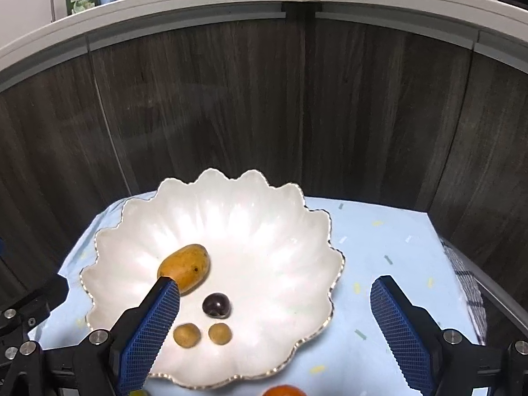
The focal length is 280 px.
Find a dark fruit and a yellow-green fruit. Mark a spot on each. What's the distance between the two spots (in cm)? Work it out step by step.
Dark fruit: at (216, 304), depth: about 26.8 cm
Yellow-green fruit: at (188, 265), depth: about 29.3 cm
Difference across the image: about 4.9 cm
Depth difference = 29.3 - 26.8 = 2.5 cm
Straight-line distance = sqrt(difference across the image^2 + depth difference^2) = sqrt(4.9^2 + 2.5^2) = 5.5 cm
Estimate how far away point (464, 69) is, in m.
0.276
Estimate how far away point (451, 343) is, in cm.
6.4
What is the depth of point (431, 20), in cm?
28.2
